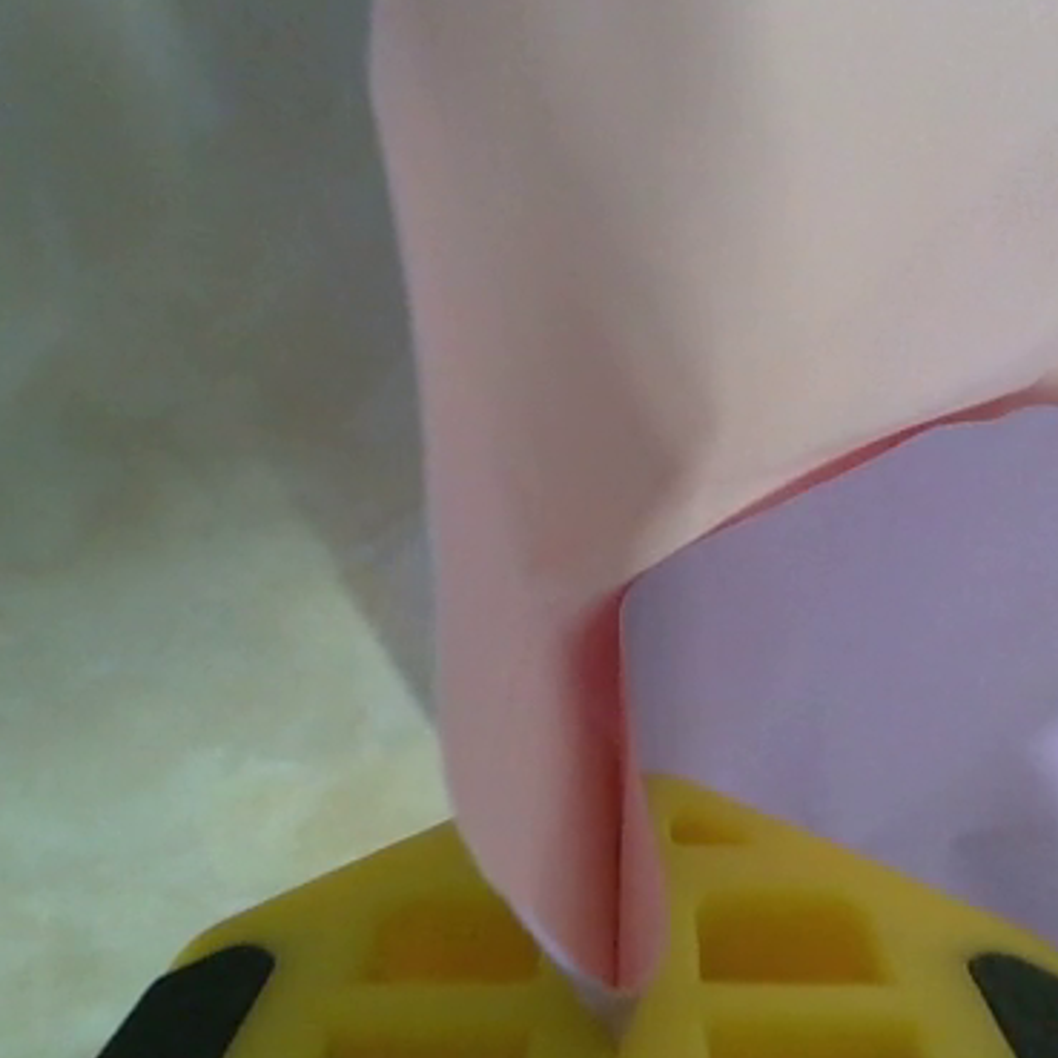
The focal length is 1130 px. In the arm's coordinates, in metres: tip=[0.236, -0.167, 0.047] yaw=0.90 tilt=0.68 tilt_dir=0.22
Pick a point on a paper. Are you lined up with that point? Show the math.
Paper: at (858, 78)
Spot straight below the gripper: (478, 603)
Offset right in the picture ≈ 0.042 m
Offset up in the picture ≈ 0.040 m
Picture right, in the arm's axes = (cos(yaw), sin(yaw)) = (cos(0.90), sin(0.90)) = (0.622, 0.783)
Picture up, in the arm's axes = (-sin(yaw), cos(yaw)) = (-0.783, 0.622)
Move = offset right × picture right + offset up × picture up = 0.042 × (0.622, 0.783) + 0.040 × (-0.783, 0.622) = (-0.005, 0.058) m
New position = tip + move = (0.236, -0.167) + (-0.005, 0.058) = (0.231, -0.109) m
Length of the move = √((-0.005)² + 0.058²) = 0.058 m
Lined up (within 0.02 m)? 0.058 ≥ 0.02, so no
